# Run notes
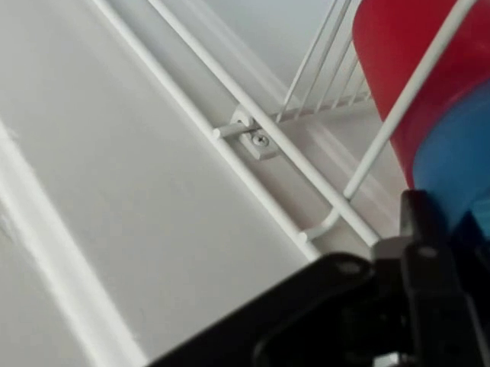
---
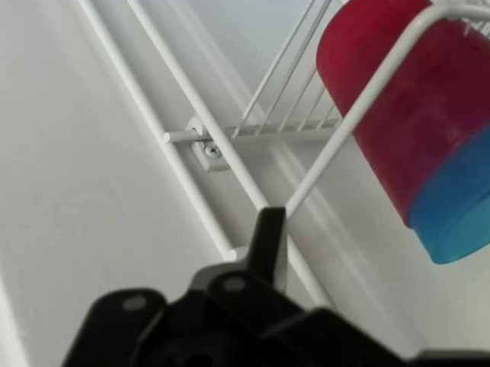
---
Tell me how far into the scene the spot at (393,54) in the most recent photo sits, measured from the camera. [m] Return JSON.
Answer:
{"value_m": 0.166}
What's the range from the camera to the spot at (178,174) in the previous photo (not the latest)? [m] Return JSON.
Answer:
{"value_m": 0.247}
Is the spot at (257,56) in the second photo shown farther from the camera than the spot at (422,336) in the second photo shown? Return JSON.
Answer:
{"value": true}
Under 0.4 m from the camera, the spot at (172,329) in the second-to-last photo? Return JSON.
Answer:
{"value": true}
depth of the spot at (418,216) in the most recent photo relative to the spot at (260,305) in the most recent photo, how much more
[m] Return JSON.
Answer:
{"value_m": 0.087}
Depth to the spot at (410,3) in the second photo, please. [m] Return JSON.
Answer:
{"value_m": 0.216}
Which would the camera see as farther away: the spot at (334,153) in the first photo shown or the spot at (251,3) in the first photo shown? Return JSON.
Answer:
{"value": "spot at (251,3) in the first photo shown"}
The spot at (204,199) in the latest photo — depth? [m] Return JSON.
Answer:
{"value_m": 0.243}
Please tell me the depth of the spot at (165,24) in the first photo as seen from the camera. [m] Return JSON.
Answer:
{"value_m": 0.327}
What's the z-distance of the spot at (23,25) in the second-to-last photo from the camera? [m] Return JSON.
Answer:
{"value_m": 0.287}
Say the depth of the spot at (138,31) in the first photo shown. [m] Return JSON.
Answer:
{"value_m": 0.313}
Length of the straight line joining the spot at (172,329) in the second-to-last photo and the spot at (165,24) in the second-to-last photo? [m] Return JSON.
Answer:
{"value_m": 0.192}
